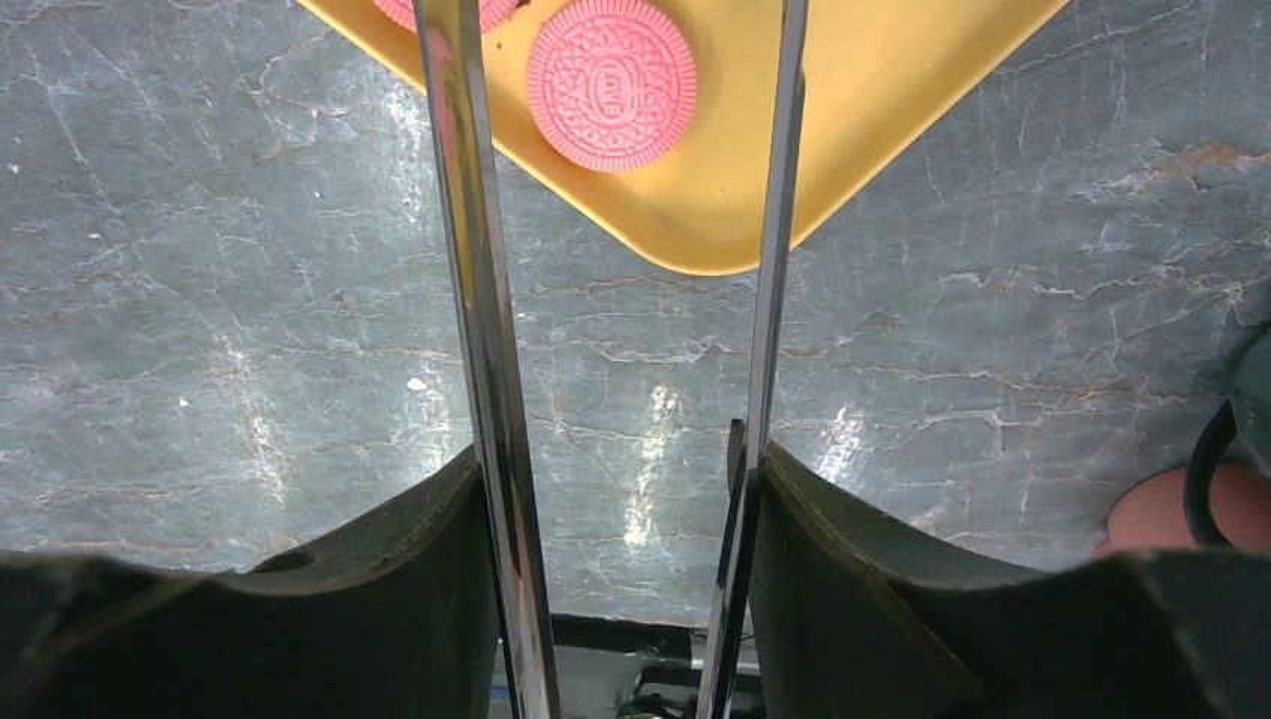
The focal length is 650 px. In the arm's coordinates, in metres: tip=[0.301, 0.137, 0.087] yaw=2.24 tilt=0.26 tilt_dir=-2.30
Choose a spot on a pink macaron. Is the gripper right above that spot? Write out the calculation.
Pink macaron: at (610, 78)
Where the gripper would land: (635, 275)
Offset right in the picture ≈ -0.005 m
Offset up in the picture ≈ 0.064 m
Picture right, in the arm's axes = (cos(yaw), sin(yaw)) = (cos(2.24), sin(2.24)) = (-0.620, 0.784)
Picture up, in the arm's axes = (-sin(yaw), cos(yaw)) = (-0.784, -0.620)
Move = offset right × picture right + offset up × picture up = -0.005 × (-0.620, 0.784) + 0.064 × (-0.784, -0.620) = (-0.047, -0.044) m
New position = tip + move = (0.301, 0.137) + (-0.047, -0.044) = (0.254, 0.093) m
Distance to move = √((-0.047)² + (-0.044)²) = 0.064 m
Lined up (within 0.02 m)? 0.064 ≥ 0.02, so no
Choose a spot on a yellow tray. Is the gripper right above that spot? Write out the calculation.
Yellow tray: at (898, 56)
Where the gripper would land: (635, 275)
Offset right in the picture ≈ 0.068 m
Offset up in the picture ≈ 0.068 m
Picture right, in the arm's axes = (cos(yaw), sin(yaw)) = (cos(2.24), sin(2.24)) = (-0.620, 0.784)
Picture up, in the arm's axes = (-sin(yaw), cos(yaw)) = (-0.784, -0.620)
Move = offset right × picture right + offset up × picture up = 0.068 × (-0.620, 0.784) + 0.068 × (-0.784, -0.620) = (-0.095, 0.011) m
New position = tip + move = (0.301, 0.137) + (-0.095, 0.011) = (0.206, 0.148) m
Distance to move = √((-0.095)² + 0.011²) = 0.096 m
Lined up (within 0.02 m)? 0.096 ≥ 0.02, so no
